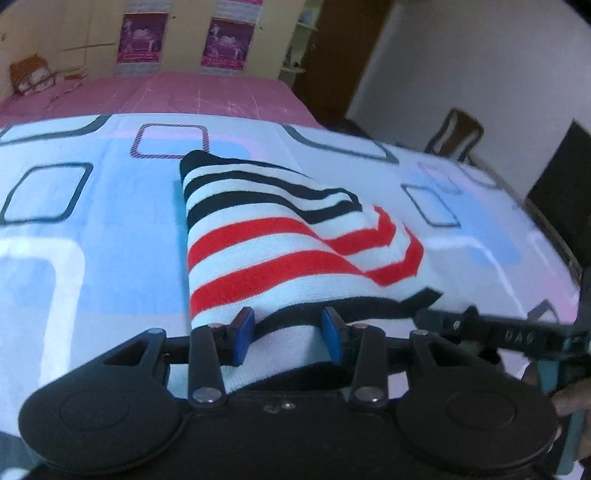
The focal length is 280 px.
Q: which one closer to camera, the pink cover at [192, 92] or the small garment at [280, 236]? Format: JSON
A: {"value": "small garment"}
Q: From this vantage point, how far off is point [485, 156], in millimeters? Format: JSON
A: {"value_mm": 1692}
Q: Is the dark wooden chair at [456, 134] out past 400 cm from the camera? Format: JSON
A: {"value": false}
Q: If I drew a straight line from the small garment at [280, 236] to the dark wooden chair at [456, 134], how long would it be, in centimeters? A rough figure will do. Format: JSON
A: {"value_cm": 246}
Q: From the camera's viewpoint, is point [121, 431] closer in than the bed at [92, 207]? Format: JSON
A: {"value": true}
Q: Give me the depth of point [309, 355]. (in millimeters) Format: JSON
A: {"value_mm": 137}
